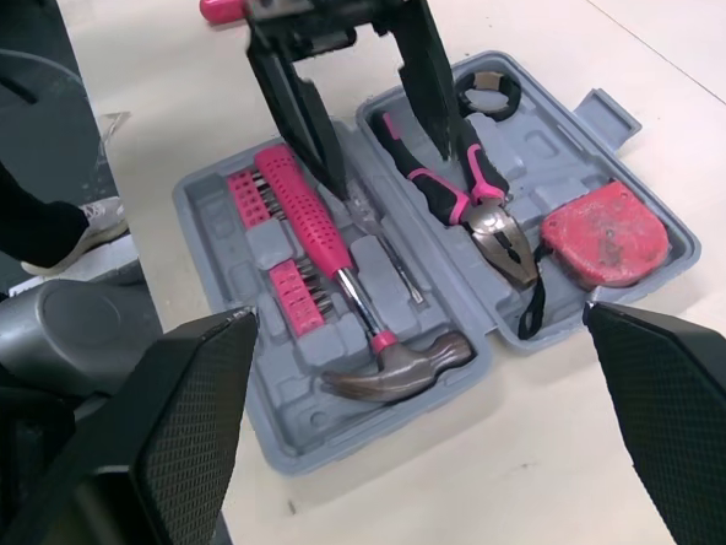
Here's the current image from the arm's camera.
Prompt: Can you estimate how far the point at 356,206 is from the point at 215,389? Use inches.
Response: ~8.6 in.

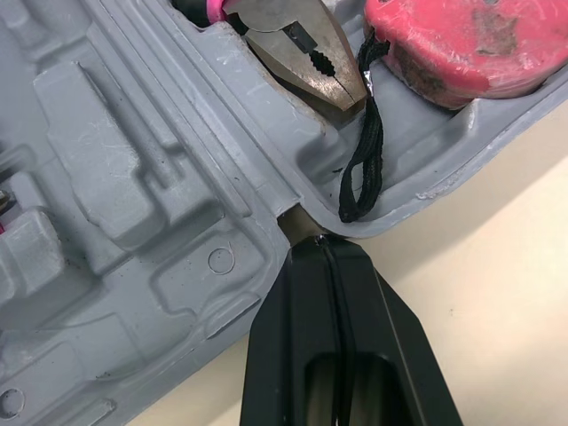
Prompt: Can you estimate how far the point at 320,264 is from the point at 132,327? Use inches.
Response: ~2.2 in.

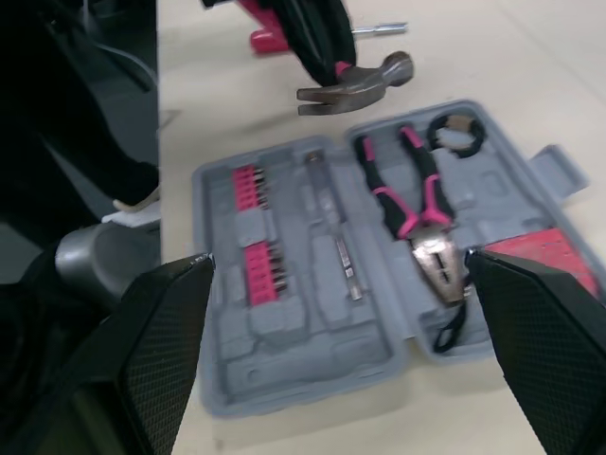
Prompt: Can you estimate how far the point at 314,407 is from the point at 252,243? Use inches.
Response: ~4.4 in.

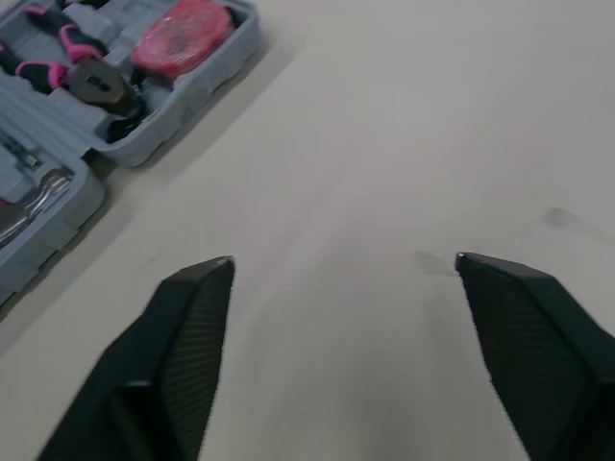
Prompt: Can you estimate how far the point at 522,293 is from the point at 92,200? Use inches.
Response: ~7.5 in.

